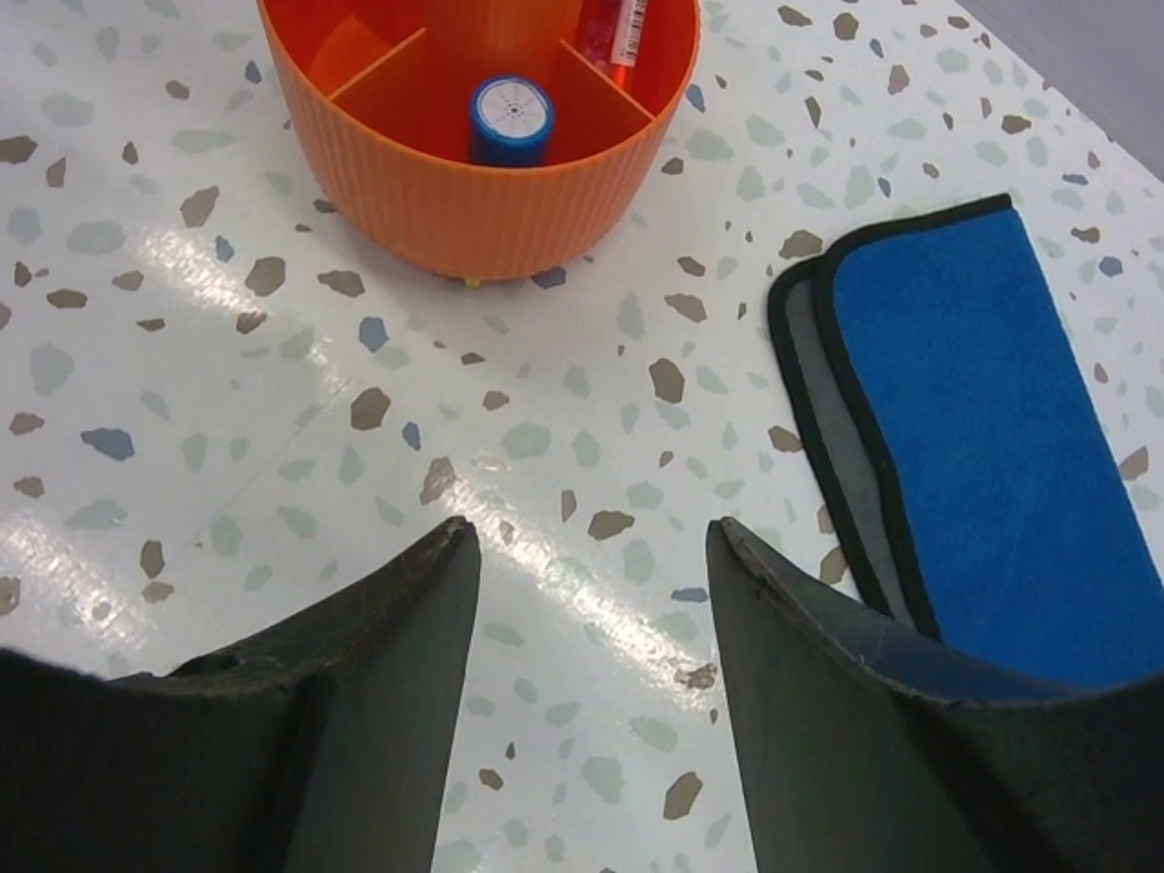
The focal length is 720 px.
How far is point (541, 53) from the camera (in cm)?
23.3
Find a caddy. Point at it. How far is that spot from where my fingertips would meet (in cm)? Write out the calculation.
Where the fingertips would meet: at (589, 533), depth ≈ 14.9 cm
Caddy: at (475, 202), depth ≈ 23.5 cm
Forward = object depth - fingertip depth = 23.5 - 14.9 = 8.6 cm
Right of the fingertips ≈ -3.8 cm
Down from the fingertips ≈ -9.8 cm
Straight-line distance = √(forward² + right² + down²) = √(8.6² + (-3.8)² + (-9.8)²) = 13.6 cm
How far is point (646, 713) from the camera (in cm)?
29.4
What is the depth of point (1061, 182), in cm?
39.8
